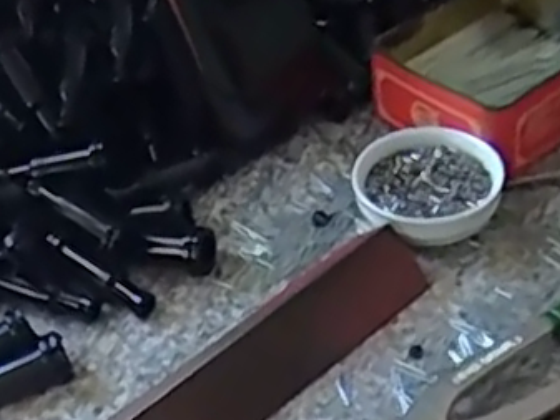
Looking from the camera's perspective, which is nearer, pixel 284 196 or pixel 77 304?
pixel 77 304

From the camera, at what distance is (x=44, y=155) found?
519 millimetres

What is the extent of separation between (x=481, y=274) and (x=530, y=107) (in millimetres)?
93

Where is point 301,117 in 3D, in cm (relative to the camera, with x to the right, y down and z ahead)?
(1.3, -5.6, 57.4)

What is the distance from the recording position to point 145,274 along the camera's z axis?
0.490 m

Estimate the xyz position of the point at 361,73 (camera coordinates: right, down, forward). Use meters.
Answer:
(0.048, -0.081, 0.573)

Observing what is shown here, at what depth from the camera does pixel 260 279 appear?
1.581ft

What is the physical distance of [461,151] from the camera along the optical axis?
1.660 feet

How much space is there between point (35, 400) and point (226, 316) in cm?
9.9

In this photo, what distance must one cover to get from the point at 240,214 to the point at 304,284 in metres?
0.082

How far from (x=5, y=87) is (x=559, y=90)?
0.305 metres

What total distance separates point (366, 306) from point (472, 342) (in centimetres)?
5.2

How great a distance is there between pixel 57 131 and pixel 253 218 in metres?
0.117

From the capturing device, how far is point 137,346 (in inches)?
18.05

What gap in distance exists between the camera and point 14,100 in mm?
530

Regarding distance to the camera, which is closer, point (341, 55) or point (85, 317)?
point (85, 317)

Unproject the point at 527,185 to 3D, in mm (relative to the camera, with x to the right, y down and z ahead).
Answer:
(129, -13, 511)

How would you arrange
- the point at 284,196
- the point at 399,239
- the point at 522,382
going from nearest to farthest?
1. the point at 522,382
2. the point at 399,239
3. the point at 284,196

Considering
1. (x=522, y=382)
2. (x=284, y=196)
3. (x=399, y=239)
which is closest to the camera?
(x=522, y=382)

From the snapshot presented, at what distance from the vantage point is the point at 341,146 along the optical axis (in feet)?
1.826

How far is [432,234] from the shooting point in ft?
1.532

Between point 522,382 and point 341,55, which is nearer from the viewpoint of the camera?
point 522,382

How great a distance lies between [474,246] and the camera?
48.3 centimetres
